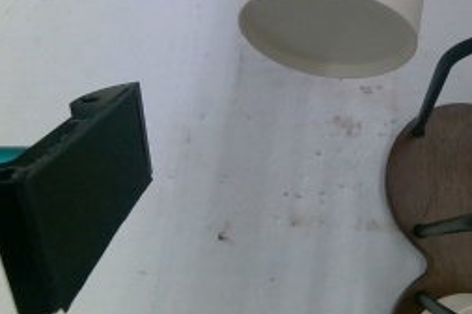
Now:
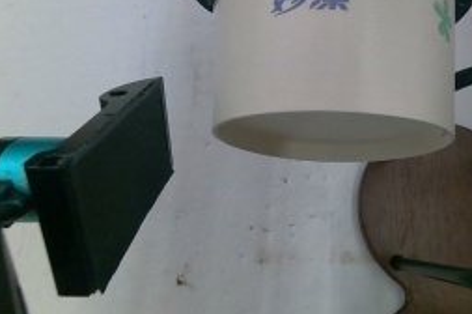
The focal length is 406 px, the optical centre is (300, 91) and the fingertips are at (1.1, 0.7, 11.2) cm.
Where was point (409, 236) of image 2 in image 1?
[432, 207]
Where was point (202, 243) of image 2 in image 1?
[241, 205]
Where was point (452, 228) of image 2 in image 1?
out of view
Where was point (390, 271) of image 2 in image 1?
[413, 240]
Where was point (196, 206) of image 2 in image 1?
[237, 172]
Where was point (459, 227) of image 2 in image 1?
out of view
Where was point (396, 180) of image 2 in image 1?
[422, 156]
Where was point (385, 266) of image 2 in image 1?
[408, 234]
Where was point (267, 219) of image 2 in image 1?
[301, 187]
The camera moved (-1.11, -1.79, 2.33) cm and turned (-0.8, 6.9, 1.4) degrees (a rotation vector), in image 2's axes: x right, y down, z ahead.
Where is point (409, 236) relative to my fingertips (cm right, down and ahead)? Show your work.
Match in image 1: (432, 207)
Lens distortion: small
Without the rotation = (432, 207) rotated by (0.8, -6.9, -1.4) degrees = (382, 195)
Parallax in y = 195 - 236 = -41 px
Pixels from centre = 195 - 91 = 104 px
Depth = (focal length × move down - pixels from centre × move ahead) / parallax = (406 × (-1.79) - 104 × 2.33) / (-41) = (-726.74 - 242.32) / (-41) = -969.06 / (-41) = 23.6 cm
Right of the camera = (x - centre x) × depth / focal length = (409 - 300) × 23.6 / 406 = 6.3 cm
Down from the camera = (y - centre y) × depth / focal length = (236 - 91) × 23.6 / 406 = 8.4 cm
From the fingertips = (right, down, depth) - fingertips = (6.3, 8.4, 23.6) - (1.1, 0.7, 11.2) = (5.2, 7.7, 12.4) cm
Between the fingers? no
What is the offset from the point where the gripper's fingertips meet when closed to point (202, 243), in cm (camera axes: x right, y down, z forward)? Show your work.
Match in image 1: (241, 205)
Lens distortion: small
Without the rotation = (241, 205) rotated by (0.8, -6.9, -1.4) degrees = (193, 204)
Parallax in y = 204 - 243 = -39 px
Pixels from centre = 204 - 91 = 113 px
Depth = (focal length × move down - pixels from centre × move ahead) / parallax = (406 × (-1.79) - 113 × 2.33) / (-39) = (-726.74 - 263.29) / (-39) = -990.03 / (-39) = 25.4 cm
Right of the camera = (x - centre x) × depth / focal length = (202 - 300) × 25.4 / 406 = -6.1 cm
Down from the camera = (y - centre y) × depth / focal length = (243 - 91) × 25.4 / 406 = 9.5 cm
From the fingertips = (right, down, depth) - fingertips = (-6.1, 9.5, 25.4) - (1.1, 0.7, 11.2) = (-7.2, 8.8, 14.2) cm
Between the fingers? no
